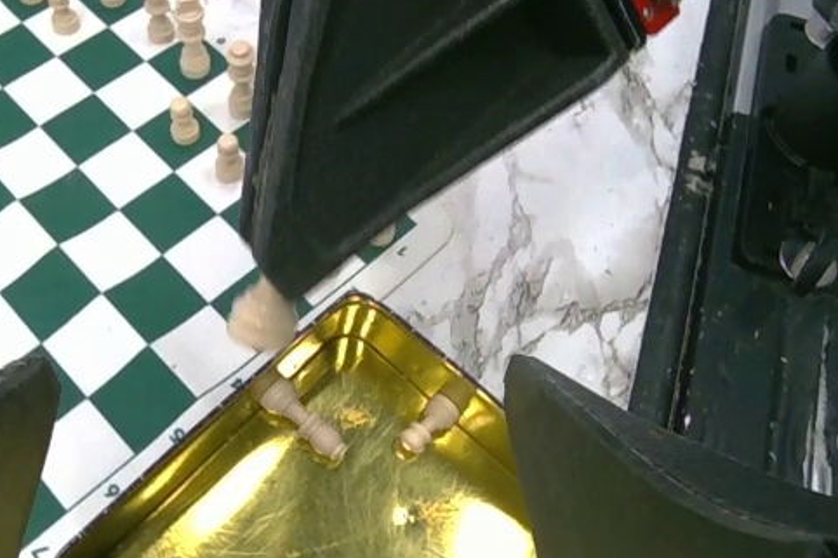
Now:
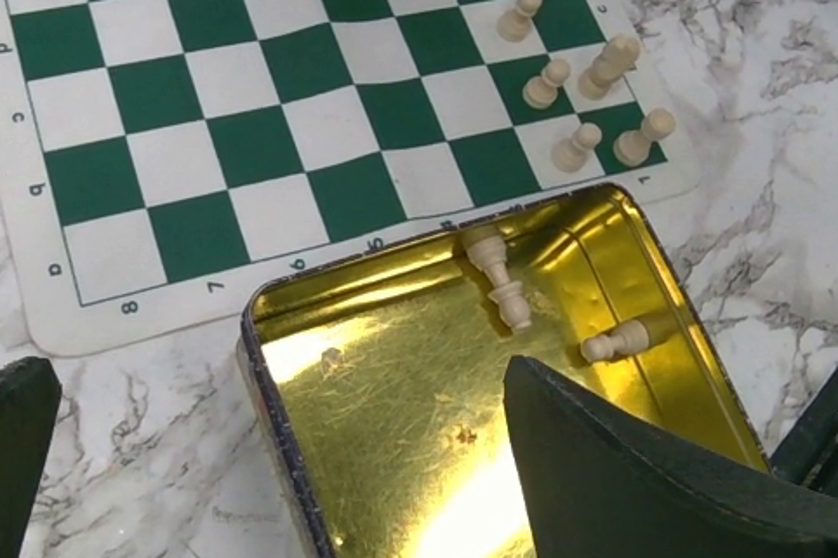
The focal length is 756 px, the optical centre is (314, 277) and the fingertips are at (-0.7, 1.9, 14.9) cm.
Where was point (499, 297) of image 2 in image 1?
[306, 434]
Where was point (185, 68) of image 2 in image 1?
out of view
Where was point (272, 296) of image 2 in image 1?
[94, 538]
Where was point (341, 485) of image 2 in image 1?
out of view
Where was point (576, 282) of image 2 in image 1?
[377, 378]
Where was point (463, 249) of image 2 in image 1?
[257, 402]
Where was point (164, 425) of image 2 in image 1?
out of view
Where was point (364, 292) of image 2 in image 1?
[184, 487]
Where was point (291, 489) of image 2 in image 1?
out of view
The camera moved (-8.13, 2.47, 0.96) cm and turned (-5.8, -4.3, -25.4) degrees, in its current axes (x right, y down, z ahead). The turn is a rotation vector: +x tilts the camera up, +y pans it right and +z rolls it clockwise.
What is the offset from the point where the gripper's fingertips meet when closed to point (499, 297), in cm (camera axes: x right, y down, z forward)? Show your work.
Same point in image 1: (306, 434)
Lens distortion: small
Without the rotation = (306, 434) rotated by (5.8, 4.3, 25.4) degrees = (312, 352)
Parallax in x = 312 − 499 = -187 px
Pixels from centre = 312 − 314 = -2 px
Depth = (focal length × move right − pixels from centre × move ahead) ÷ parallax = (756 × (-8.13) − (-2) × 0.96) ÷ (-187) = (-6146.28 − (-1.92)) ÷ (-187) = -6144.36 ÷ (-187) = 32.9 cm
Right of the camera = (x − centre x) × depth ÷ focal length = (499 − 314) × 32.9 ÷ 756 = 8.1 cm
Down from the camera = (y − centre y) × depth ÷ focal length = (297 − 277) × 32.9 ÷ 756 = 0.9 cm
Offset = (right, down, depth) − fingertips = (8.1, 0.9, 32.9) − (-0.7, 1.9, 14.9) = (8.8, -1.0, 18.0) cm
Is that point where the fingertips would close? no
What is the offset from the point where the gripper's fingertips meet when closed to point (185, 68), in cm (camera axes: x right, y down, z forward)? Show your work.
Same point in image 1: out of view, so can't triangulate
Depth by eye ≈ 35.6 cm
Right of the camera = (x − centre x) × depth ÷ focal length = (185 − 314) × 35.6 ÷ 756 = -6.1 cm
Down from the camera = (y − centre y) × depth ÷ focal length = (68 − 277) × 35.6 ÷ 756 = -9.8 cm
Offset = (right, down, depth) − fingertips = (-6.1, -9.8, 35.6) − (-0.7, 1.9, 14.9) = (-5.4, -11.7, 20.7) cm
Is that point where the fingertips would close? no
